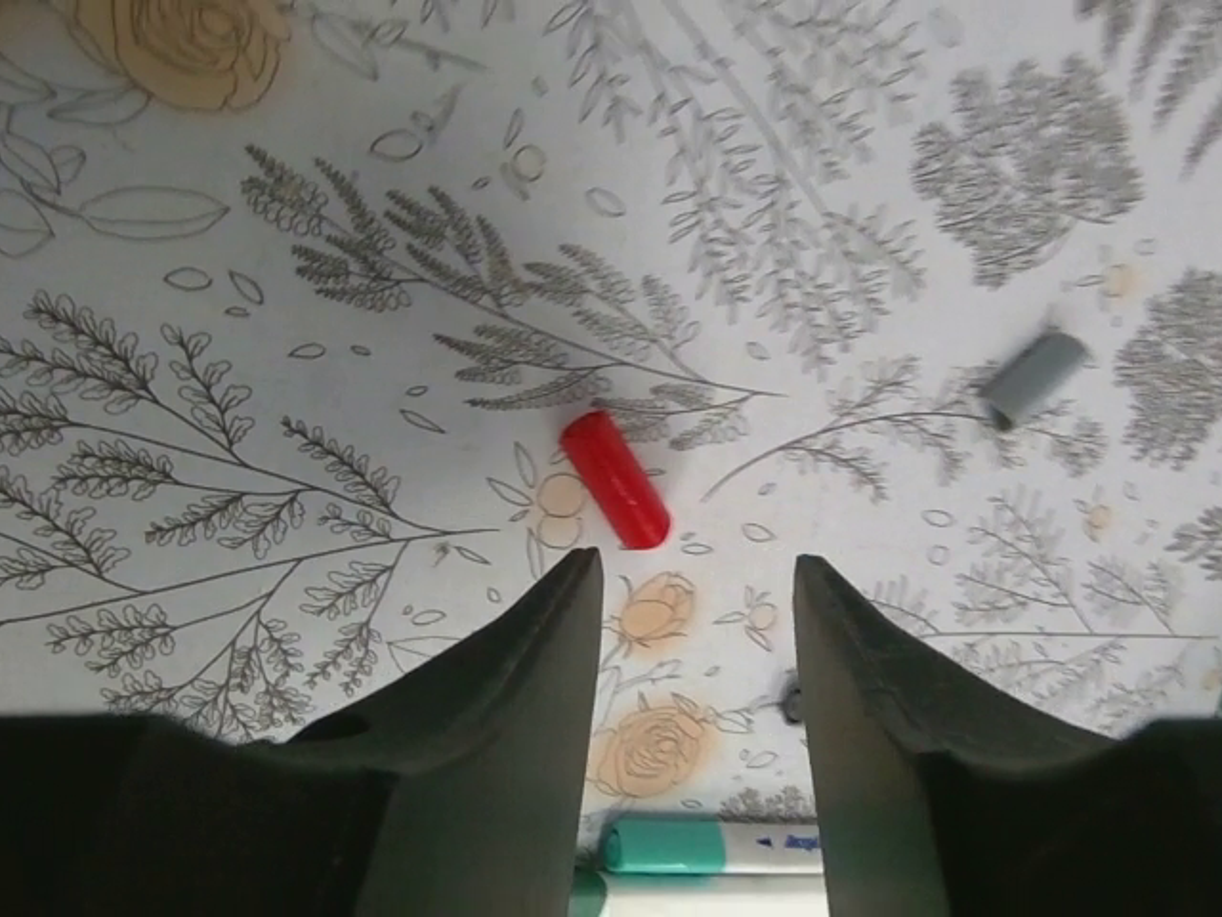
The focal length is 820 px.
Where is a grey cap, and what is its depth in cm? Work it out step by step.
Pixel: (1035, 375)
Opposite edges: (987, 414), (1075, 338)
Apparent span = sqrt((1075 - 987)^2 + (414 - 338)^2) = 116 px
Physical span: about 3.2 cm
Depth = focal length * physical span / apparent span = 820 * 3.2 / 116 = 22.6 cm
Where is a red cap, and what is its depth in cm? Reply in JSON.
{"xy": [615, 478], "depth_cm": 17.5}
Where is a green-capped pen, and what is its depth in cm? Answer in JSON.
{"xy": [665, 843], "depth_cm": 20.7}
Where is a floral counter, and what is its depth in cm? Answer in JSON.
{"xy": [188, 383], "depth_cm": 14.2}
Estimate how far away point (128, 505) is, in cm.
14.4
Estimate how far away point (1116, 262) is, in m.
0.225
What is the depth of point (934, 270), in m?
0.201
